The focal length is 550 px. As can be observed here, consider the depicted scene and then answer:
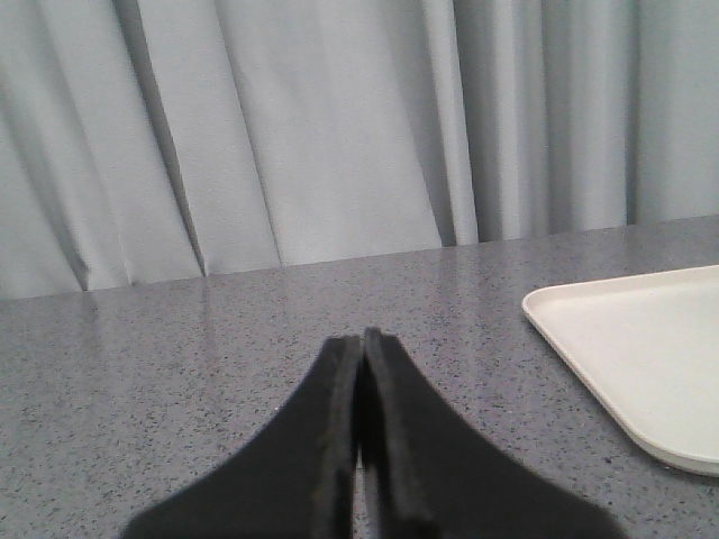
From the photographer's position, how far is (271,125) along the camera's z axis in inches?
24.24

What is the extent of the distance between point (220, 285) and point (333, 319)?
182 millimetres

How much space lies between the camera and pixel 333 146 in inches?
24.22

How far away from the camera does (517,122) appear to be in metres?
0.62

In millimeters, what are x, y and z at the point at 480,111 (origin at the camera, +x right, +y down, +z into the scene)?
(138, -153, 638)

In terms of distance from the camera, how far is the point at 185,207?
0.64 m

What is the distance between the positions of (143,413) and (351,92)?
387 mm

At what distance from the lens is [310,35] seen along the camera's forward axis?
0.59 metres

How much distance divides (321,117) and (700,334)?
413 millimetres

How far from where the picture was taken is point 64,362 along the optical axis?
0.45 metres

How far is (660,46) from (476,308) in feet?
1.30

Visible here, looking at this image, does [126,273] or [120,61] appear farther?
[126,273]

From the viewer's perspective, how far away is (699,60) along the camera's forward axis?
606mm

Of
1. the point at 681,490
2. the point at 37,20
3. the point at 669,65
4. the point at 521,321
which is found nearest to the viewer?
the point at 681,490

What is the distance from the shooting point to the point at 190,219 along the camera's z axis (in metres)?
0.64

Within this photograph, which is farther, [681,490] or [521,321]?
[521,321]

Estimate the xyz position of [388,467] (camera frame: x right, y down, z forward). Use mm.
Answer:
(4, 30, 76)

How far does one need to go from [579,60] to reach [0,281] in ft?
2.31

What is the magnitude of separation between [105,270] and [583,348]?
530 millimetres

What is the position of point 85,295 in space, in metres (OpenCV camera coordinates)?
(-0.310, 0.058, 0.626)

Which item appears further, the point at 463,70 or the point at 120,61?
the point at 463,70

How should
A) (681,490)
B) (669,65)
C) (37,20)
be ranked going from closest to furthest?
(681,490)
(37,20)
(669,65)

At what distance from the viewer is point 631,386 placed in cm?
31.3
